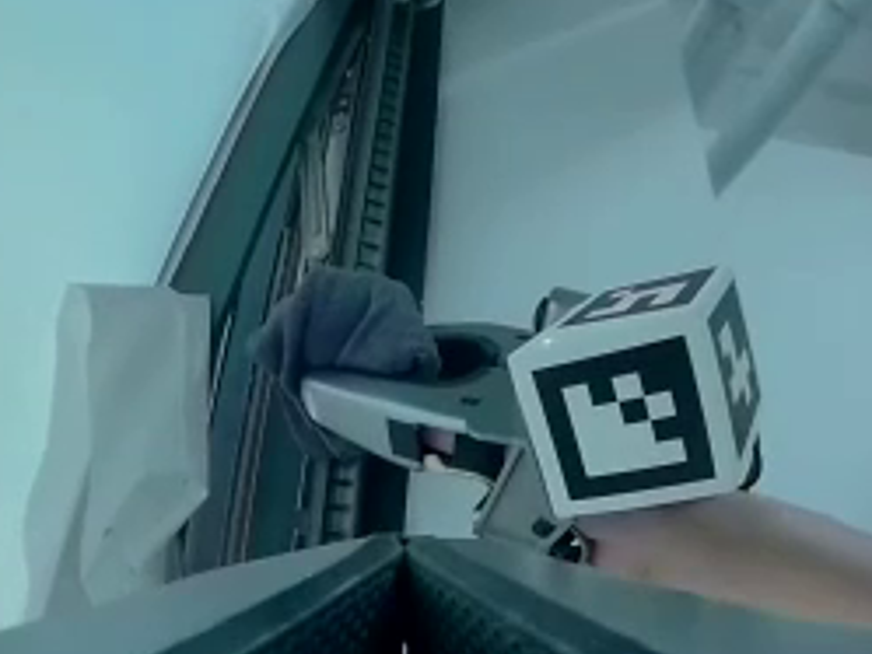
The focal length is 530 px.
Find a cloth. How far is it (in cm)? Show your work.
Position in the image: (351, 320)
Edge pixels: (280, 401), (412, 292)
Size in pixels = √((412 − 280)² + (401 − 292)²) = 171 px
Actual size ≈ 8.5 cm
Distance = focal length × actual size / size in pixels = 530 × 8.5 / 171 = 26.3 cm
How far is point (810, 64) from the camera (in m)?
0.87
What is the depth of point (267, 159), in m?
0.38
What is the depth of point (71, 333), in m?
0.25
